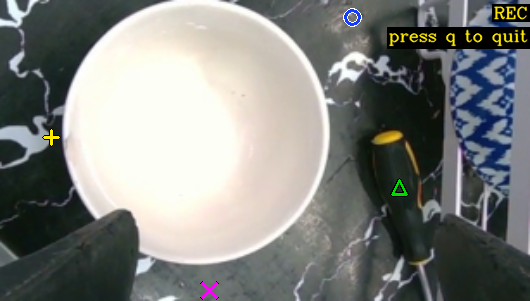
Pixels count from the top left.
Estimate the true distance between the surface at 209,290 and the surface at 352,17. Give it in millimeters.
183 millimeters

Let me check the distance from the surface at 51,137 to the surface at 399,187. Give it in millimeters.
193 millimeters

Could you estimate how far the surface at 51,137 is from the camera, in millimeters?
275 millimeters

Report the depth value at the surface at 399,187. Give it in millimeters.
306 millimeters

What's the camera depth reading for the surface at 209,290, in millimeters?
299 millimeters

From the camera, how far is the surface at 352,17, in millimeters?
321 millimeters

